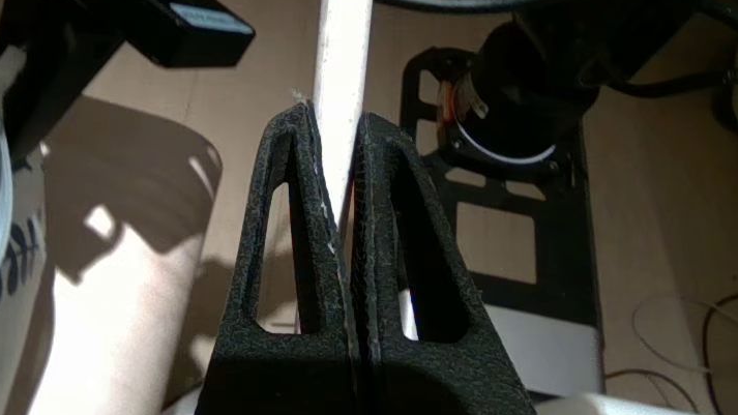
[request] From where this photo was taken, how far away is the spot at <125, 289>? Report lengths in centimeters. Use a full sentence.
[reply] The distance from the camera to the spot at <125, 289> is 30.9 centimeters.
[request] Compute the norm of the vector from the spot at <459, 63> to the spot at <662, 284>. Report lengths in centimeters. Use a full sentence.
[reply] The distance from the spot at <459, 63> to the spot at <662, 284> is 93.5 centimeters.
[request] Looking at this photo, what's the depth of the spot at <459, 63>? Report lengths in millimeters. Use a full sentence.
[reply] Seen from the camera, the spot at <459, 63> lies at a depth of 539 millimeters.
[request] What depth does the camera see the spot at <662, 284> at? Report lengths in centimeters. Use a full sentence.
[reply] The distance from the camera to the spot at <662, 284> is 131.7 centimeters.
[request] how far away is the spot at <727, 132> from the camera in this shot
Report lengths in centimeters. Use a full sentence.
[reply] The camera sees the spot at <727, 132> at a depth of 157.4 centimeters.
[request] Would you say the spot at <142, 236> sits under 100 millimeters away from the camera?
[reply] no
